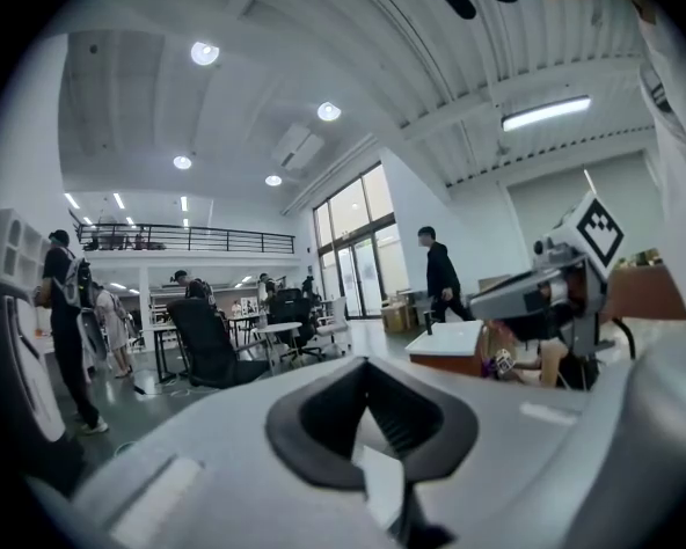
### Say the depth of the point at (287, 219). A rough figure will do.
About 22 feet.

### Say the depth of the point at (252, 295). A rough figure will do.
About 24 feet.

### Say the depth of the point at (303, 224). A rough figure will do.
About 21 feet.

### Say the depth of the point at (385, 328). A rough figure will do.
About 11 feet.

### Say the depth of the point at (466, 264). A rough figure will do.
About 9 feet.

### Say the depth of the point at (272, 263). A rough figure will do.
About 19 feet.

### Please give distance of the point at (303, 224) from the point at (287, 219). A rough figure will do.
Just about 3 feet.

